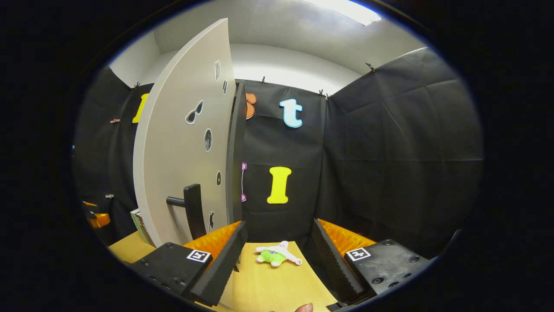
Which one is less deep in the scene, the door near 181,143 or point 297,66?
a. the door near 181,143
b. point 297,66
a.
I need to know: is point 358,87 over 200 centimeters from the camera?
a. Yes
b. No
b.
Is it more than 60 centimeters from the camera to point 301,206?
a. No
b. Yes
b.
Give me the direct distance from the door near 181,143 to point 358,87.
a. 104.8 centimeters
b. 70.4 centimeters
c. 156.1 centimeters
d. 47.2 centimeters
a.
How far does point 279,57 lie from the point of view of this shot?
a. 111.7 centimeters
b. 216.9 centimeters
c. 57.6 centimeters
a.
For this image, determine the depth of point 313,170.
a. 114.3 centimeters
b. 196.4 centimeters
a.
